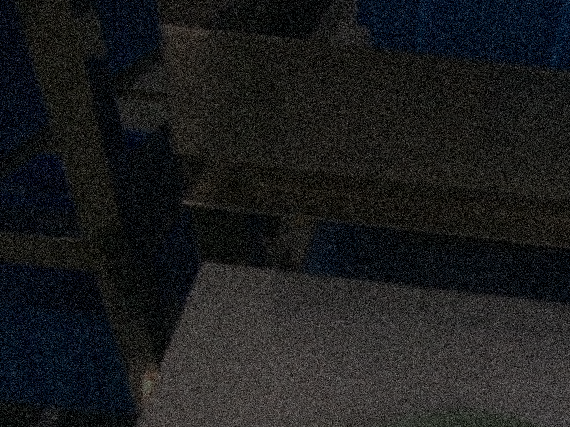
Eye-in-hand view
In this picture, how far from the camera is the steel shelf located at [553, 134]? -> 34.6 cm
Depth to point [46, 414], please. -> 98.2 cm
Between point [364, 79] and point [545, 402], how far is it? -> 22.3 cm
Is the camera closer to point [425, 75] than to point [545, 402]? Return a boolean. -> True
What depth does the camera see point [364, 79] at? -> 35.4 cm
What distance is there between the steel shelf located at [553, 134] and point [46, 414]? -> 84.9 cm
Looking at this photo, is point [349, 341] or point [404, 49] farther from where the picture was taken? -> Point [349, 341]
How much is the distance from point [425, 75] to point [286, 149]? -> 8.7 cm
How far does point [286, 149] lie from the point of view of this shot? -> 38.9 cm
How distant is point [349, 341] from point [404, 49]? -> 18.9 cm
